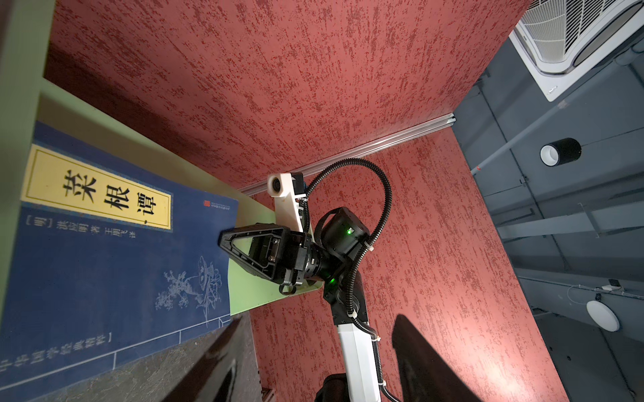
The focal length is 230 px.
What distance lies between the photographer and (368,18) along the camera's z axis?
15.75 inches

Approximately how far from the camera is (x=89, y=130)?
7.64 inches

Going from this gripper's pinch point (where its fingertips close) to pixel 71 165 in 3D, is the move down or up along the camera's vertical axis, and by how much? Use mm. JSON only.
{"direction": "up", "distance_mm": 70}

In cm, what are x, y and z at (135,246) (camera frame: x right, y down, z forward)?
(-14.1, 3.3, 17.3)

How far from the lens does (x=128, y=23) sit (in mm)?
316

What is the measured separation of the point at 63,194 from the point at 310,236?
0.745 ft

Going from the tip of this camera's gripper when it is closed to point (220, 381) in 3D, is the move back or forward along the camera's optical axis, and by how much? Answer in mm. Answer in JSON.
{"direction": "back", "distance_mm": 23}

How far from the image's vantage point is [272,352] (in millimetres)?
866

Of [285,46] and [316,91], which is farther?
[316,91]

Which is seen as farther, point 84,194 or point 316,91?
point 316,91

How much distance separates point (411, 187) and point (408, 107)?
29.1 centimetres

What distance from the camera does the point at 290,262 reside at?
28.9 cm

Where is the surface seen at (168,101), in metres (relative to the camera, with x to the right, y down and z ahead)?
(-0.304, -0.186, 0.455)

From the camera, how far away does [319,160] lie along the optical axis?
91.9cm

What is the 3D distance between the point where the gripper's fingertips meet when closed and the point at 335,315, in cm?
30.2

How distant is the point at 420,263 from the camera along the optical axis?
818mm

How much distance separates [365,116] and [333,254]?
0.490m

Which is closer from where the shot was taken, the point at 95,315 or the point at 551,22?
the point at 95,315

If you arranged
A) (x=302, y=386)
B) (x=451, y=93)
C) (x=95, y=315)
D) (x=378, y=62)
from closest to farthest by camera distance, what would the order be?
(x=95, y=315)
(x=378, y=62)
(x=451, y=93)
(x=302, y=386)

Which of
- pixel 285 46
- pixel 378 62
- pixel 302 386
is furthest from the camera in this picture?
pixel 302 386

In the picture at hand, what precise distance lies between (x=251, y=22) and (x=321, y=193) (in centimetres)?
64.6

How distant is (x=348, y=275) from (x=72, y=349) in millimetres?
294

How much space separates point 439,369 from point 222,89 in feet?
1.739

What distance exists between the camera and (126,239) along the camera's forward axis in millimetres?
168

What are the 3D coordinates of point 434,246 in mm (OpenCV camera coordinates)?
(417, 159, 819)

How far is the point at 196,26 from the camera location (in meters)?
0.342

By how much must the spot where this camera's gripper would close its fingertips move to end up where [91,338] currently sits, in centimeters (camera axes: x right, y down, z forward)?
(-13.7, 2.8, 4.0)
